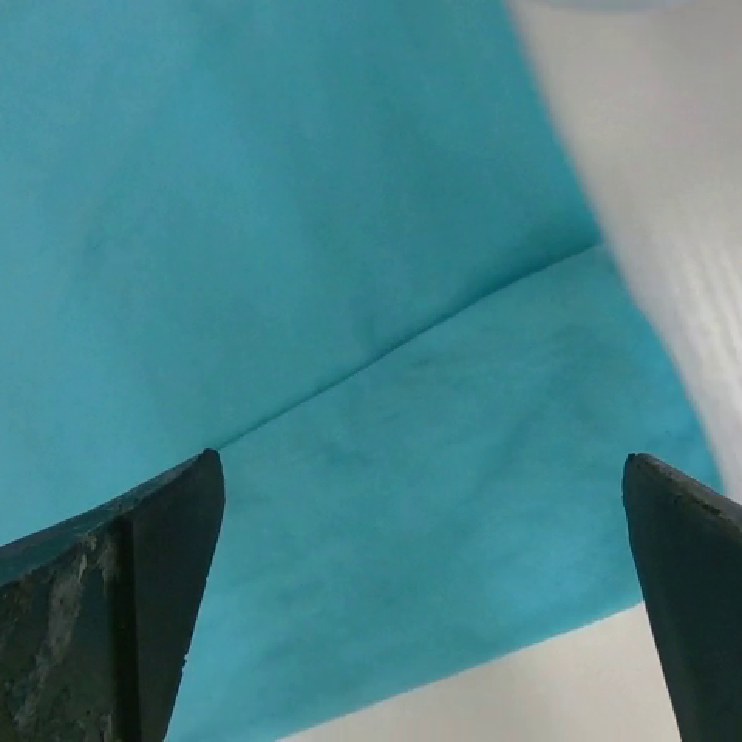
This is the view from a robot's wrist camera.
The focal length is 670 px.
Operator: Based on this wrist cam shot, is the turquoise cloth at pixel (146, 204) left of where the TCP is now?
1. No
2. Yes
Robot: 2
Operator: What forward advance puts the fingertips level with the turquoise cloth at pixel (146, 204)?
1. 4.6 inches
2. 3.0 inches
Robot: 1
